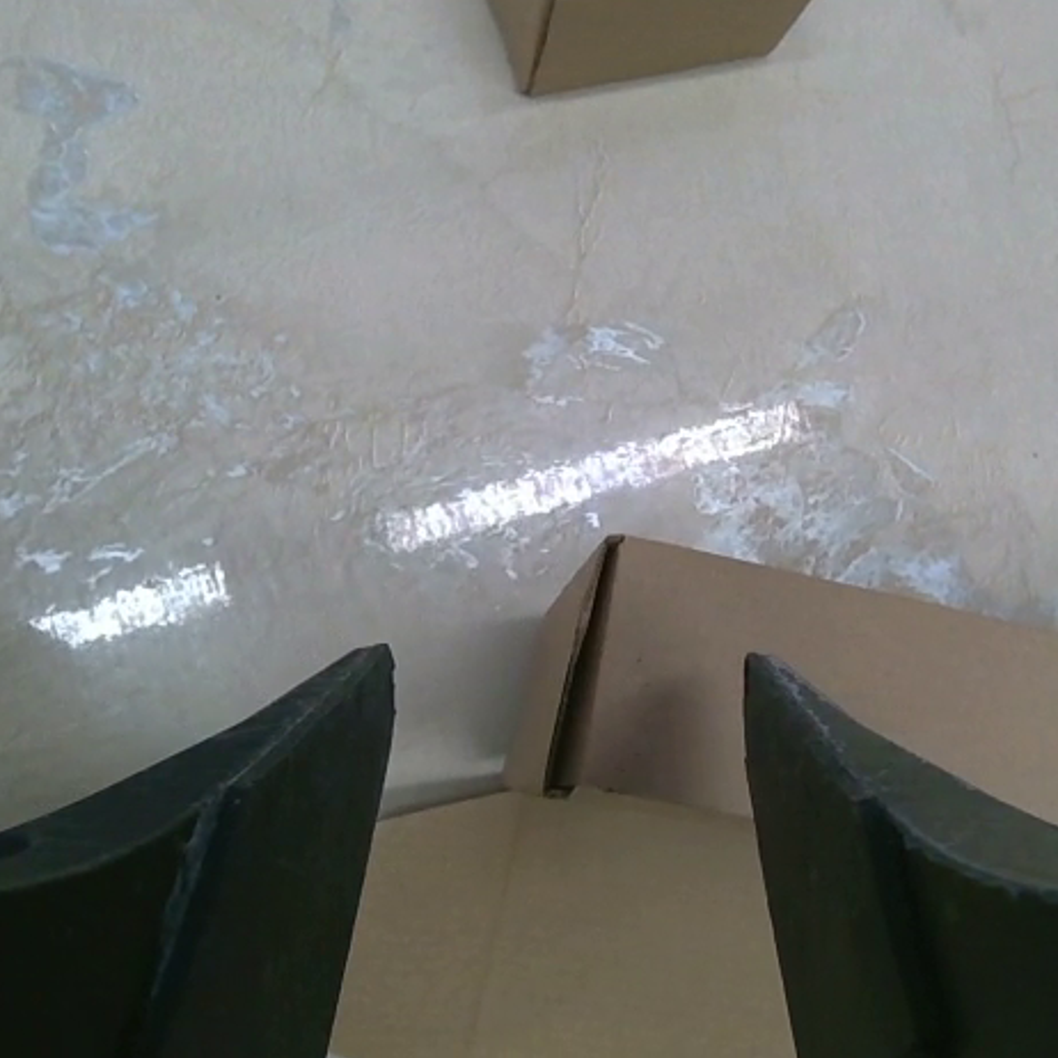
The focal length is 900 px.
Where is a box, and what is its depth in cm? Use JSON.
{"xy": [582, 24], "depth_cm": 25.2}
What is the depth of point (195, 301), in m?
0.255
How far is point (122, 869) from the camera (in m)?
0.066
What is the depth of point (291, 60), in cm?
26.9
